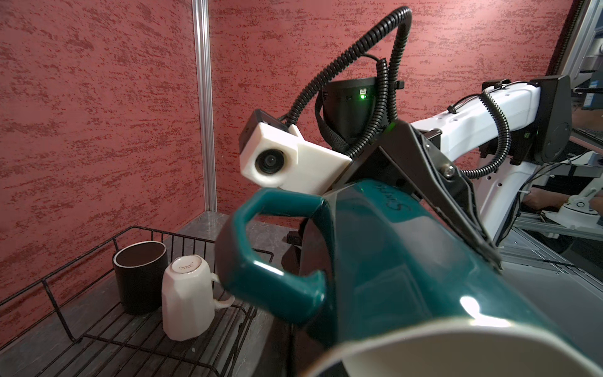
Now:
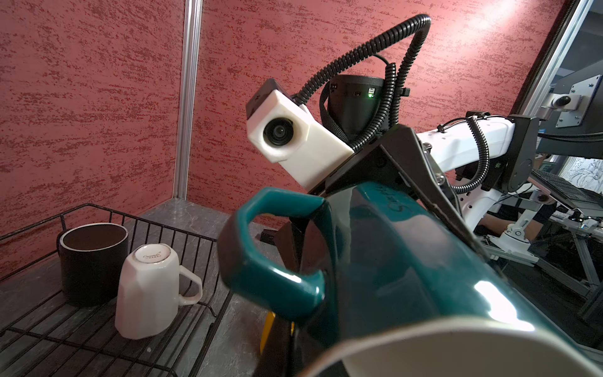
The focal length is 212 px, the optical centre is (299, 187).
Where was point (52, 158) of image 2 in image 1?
[102, 191]
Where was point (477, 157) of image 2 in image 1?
[497, 133]
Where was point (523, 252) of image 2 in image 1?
[591, 226]
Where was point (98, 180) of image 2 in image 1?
[140, 204]
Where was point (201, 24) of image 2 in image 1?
[210, 48]
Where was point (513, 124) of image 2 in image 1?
[538, 89]
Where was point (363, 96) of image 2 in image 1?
moved
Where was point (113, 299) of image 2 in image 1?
[160, 307]
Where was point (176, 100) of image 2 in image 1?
[197, 122]
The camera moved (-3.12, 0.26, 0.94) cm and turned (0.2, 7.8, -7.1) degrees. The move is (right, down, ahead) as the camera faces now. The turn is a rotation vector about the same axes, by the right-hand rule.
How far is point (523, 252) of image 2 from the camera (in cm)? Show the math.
Match in image 1: (591, 226)
Lens distortion: small
Without the rotation = (591, 226) rotated by (-0.2, -7.8, 7.1) degrees = (515, 250)
Parallax in x = 515 - 523 = -8 px, too small to triangulate
Estimated depth ≈ 106.6 cm
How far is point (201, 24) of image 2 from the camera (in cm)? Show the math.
Match in image 1: (210, 48)
Lens distortion: small, but non-square pixels can throw off triangulation
Estimated depth ≈ 67.0 cm
